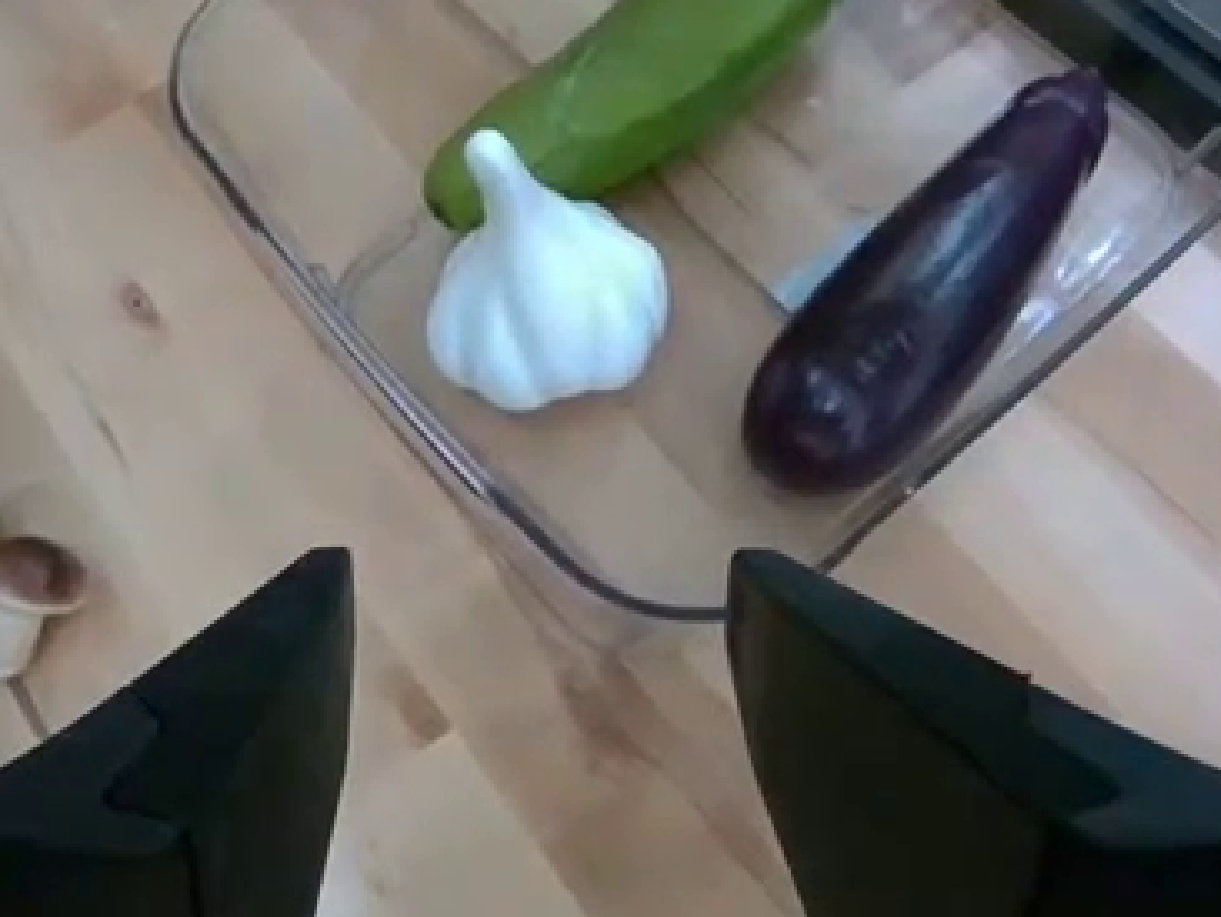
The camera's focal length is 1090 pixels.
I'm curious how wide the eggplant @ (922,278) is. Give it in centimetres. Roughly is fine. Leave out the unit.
4
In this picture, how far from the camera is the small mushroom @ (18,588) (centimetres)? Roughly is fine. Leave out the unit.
27
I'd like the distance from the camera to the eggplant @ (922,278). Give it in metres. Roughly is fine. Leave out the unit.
0.26
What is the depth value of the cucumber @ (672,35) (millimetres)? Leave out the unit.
290
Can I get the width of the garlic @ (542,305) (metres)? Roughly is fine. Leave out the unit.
0.06
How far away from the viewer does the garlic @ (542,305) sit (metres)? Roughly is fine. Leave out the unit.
0.26
